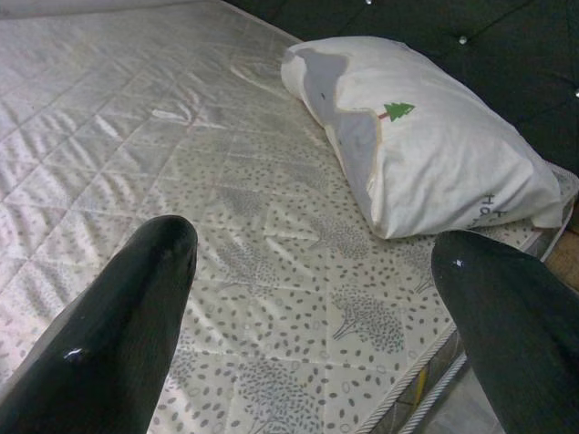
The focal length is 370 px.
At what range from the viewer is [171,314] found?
0.085 meters

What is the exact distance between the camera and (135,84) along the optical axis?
84.8 cm

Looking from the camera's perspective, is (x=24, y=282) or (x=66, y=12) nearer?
(x=24, y=282)

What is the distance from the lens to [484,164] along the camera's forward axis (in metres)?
0.557

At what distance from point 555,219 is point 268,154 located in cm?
51.6

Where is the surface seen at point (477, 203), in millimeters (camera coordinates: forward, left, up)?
(565, -289, 20)

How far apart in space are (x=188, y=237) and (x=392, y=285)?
1.538 ft

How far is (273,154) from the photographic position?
71.7cm

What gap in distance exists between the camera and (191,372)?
404 mm

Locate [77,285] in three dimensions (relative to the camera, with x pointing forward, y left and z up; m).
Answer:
(0.463, 0.266, -0.087)

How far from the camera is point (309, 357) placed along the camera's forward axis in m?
0.432

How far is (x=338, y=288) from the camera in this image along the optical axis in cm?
50.8

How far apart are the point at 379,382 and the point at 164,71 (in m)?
0.843

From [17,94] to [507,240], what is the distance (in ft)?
3.243

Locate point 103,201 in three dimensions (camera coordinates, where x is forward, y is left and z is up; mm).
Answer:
(570, 287, 23)

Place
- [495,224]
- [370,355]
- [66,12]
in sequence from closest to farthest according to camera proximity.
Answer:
[370,355], [495,224], [66,12]

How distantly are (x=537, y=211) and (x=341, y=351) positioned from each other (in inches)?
16.59

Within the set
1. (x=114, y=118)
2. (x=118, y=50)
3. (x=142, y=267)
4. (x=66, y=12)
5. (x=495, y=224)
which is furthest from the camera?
(x=66, y=12)

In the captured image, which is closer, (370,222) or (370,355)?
(370,355)

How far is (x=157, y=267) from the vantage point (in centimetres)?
7.6

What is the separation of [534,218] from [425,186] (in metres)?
0.248

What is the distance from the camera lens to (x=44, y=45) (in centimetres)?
93.3

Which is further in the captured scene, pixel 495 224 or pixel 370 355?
pixel 495 224
